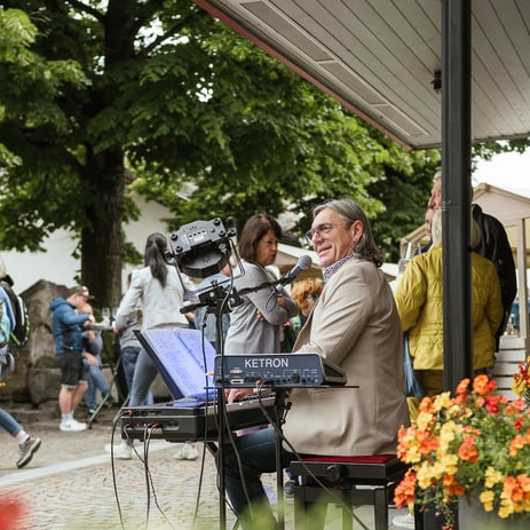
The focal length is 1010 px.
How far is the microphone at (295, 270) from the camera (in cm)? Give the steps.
Edges: (280, 282), (311, 258)
Physical size across the line of sight ≈ 15.1 cm
Size in pixels = √((311 − 280)² + (282 − 258)²) = 39 px
Depth = focal length × physical size / size in pixels = 1010 × 15.1 / 39 = 391.1 cm
